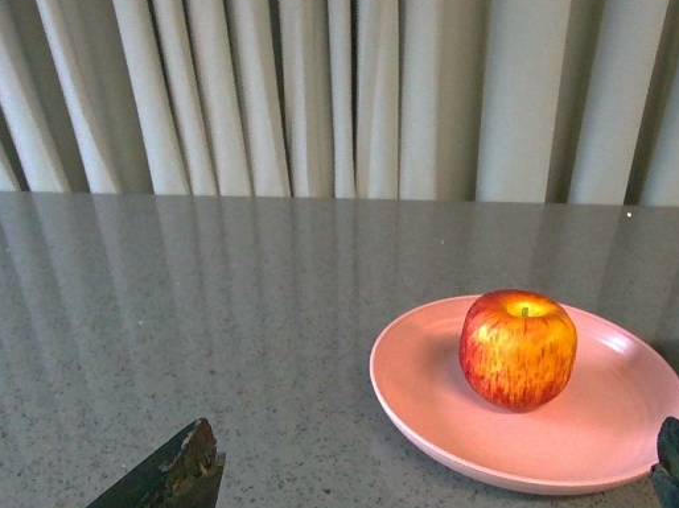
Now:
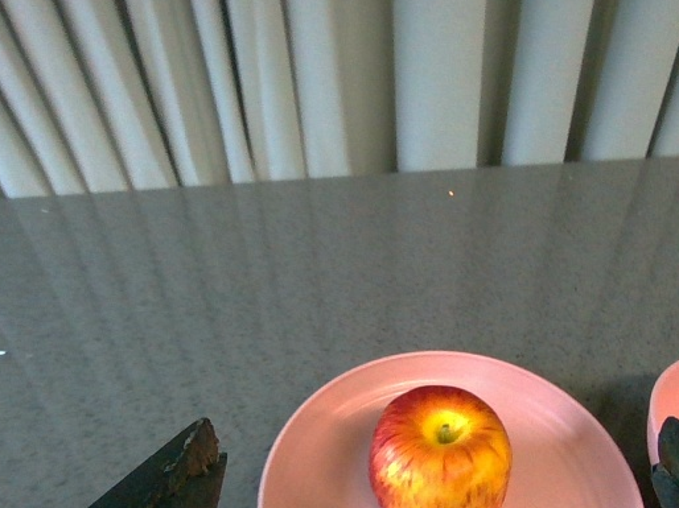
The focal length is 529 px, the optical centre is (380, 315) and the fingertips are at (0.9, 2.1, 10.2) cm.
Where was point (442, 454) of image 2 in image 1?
[523, 319]
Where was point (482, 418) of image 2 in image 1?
[555, 307]
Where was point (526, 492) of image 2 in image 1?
[585, 394]
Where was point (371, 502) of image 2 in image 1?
[456, 384]
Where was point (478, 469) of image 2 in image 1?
[552, 331]
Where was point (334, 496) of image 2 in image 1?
[425, 382]
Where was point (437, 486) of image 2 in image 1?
[519, 338]
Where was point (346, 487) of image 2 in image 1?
[435, 379]
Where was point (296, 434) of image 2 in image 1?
[396, 334]
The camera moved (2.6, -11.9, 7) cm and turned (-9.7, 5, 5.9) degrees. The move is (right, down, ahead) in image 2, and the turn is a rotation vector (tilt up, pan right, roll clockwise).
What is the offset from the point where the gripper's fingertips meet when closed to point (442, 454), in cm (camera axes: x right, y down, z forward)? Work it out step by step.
Match in image 1: (523, 319)
Lens distortion: small
Corrected for the turn = (523, 319) rotated by (9.7, -5, -5.9) degrees = (471, 217)
Disparity in y = 217 - 454 = -237 px
Pixels from centre = 217 - 315 = -98 px
Depth = (focal length × move down - pixels from centre × move ahead) / disparity = (529 × (-11.9) - (-98) × 7) / (-237) = (-6295.1 - (-686)) / (-237) = -5609.1 / (-237) = 23.7 cm
Right of the camera = (x - centre x) × depth / focal length = (442 - 380) × 23.7 / 529 = 2.8 cm
Down from the camera = (y - centre y) × depth / focal length = (454 - 315) × 23.7 / 529 = 6.2 cm
From the fingertips = (right, down, depth) - fingertips = (2.8, 6.2, 23.7) - (0.9, 2.1, 10.2) = (1.9, 4.1, 13.5) cm
Would the fingertips close on that exact spot? no
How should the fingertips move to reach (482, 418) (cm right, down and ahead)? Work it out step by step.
Match in image 1: (555, 307)
Lens distortion: small
Corrected for the turn = (555, 307) rotated by (9.7, -5, -5.9) degrees = (502, 202)
Disparity in y = 202 - 418 = -216 px
Pixels from centre = 202 - 315 = -113 px
Depth = (focal length × move down - pixels from centre × move ahead) / disparity = (529 × (-11.9) - (-113) × 7) / (-216) = (-6295.1 - (-791)) / (-216) = -5504.1 / (-216) = 25.5 cm
Right of the camera = (x - centre x) × depth / focal length = (482 - 380) × 25.5 / 529 = 4.9 cm
Down from the camera = (y - centre y) × depth / focal length = (418 - 315) × 25.5 / 529 = 5.0 cm
From the fingertips = (right, down, depth) - fingertips = (4.9, 5.0, 25.5) - (0.9, 2.1, 10.2) = (4.0, 2.9, 15.3) cm
Would the fingertips close on that exact spot? no
